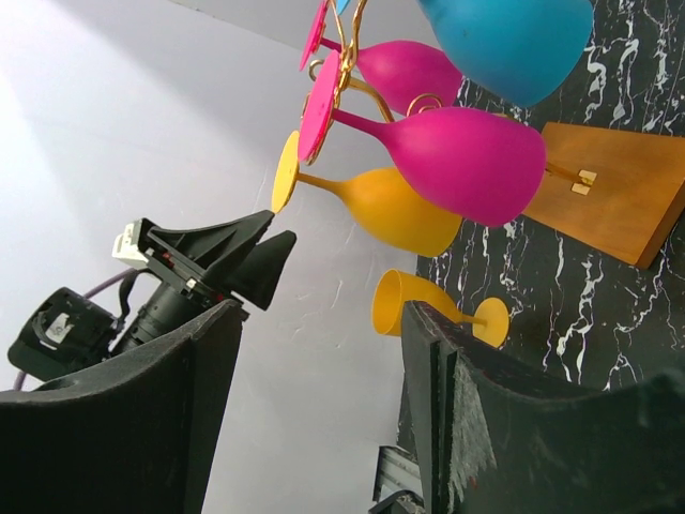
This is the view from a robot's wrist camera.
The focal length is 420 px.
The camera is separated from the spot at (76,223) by 666 mm.
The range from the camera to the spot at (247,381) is 717 mm.
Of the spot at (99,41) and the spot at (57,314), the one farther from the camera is the spot at (99,41).
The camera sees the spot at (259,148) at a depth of 788 mm.
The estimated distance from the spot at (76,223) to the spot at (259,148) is 332 mm.
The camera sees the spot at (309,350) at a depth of 762 mm.
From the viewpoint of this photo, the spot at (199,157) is 747 mm away.
